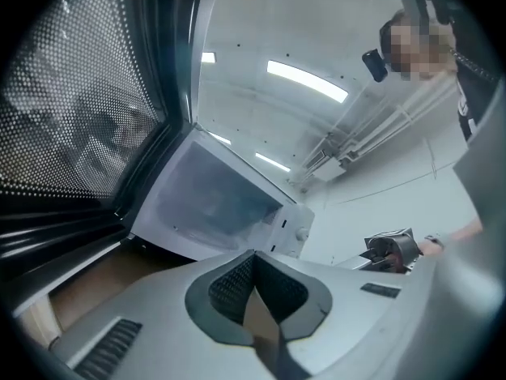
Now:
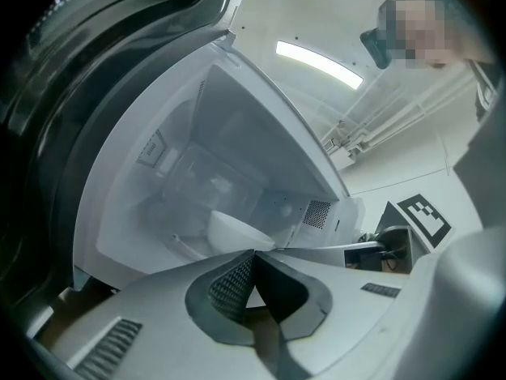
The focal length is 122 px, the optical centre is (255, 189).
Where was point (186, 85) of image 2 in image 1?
[183, 153]
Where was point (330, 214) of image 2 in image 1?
[276, 215]
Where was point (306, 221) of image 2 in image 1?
[264, 220]
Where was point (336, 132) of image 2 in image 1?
[326, 143]
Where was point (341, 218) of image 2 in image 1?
[287, 218]
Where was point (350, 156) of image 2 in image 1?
[341, 166]
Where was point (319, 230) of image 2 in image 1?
[269, 226]
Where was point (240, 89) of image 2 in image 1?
[207, 151]
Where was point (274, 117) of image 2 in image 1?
[225, 163]
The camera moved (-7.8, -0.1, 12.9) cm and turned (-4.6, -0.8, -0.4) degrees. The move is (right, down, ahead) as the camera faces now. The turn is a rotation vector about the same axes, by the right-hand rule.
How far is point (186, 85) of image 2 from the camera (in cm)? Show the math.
Match in image 1: (183, 153)
Lens distortion: too large to triangulate
Depth ≈ 7.2 cm
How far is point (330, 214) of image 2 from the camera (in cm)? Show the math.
Match in image 1: (276, 215)
Lens distortion: too large to triangulate
Depth ≈ 20.8 cm
